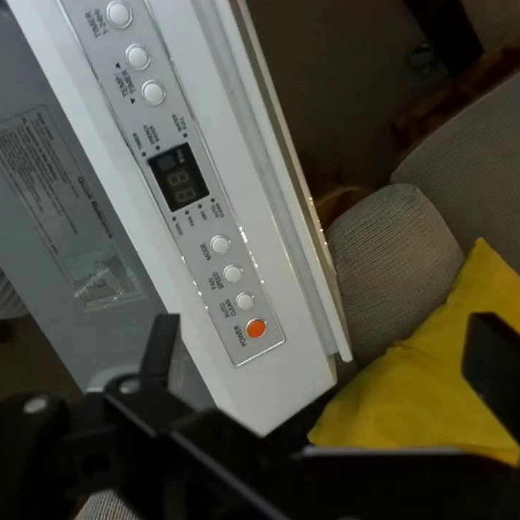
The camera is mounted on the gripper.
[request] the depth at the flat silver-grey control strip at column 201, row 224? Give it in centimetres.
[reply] roughly 37.3 cm
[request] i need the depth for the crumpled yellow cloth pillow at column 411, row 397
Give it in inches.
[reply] roughly 30.1 in
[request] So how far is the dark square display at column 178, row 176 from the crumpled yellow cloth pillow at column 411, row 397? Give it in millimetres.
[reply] roughly 565 mm
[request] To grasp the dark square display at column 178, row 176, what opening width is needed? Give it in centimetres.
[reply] roughly 3.0 cm
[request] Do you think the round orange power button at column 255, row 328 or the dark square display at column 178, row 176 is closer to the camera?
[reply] the dark square display
